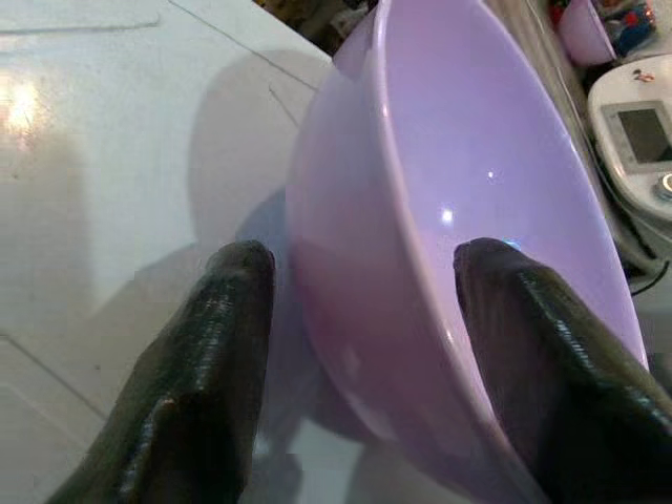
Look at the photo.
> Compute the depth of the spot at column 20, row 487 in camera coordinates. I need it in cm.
7.2 centimeters
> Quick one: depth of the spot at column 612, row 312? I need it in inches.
7.2 inches
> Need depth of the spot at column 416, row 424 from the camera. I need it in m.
0.080 meters
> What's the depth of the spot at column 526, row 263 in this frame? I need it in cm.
7.9 centimeters
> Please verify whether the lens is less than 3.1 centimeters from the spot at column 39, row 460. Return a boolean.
false
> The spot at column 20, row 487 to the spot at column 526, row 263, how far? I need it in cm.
9.7 centimeters
